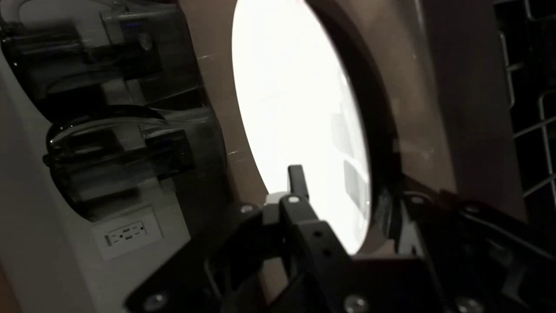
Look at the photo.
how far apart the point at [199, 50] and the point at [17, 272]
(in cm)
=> 55.3
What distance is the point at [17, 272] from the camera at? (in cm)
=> 61.2
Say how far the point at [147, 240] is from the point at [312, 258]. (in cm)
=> 68.7
